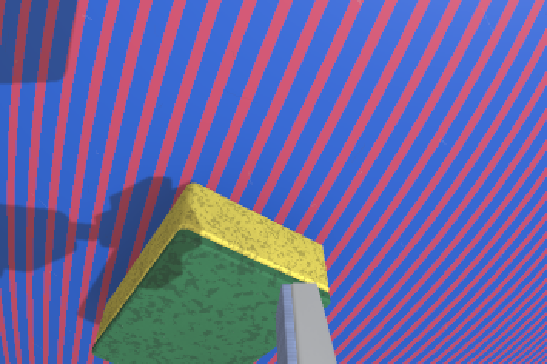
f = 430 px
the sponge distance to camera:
0.171 metres
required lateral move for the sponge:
right
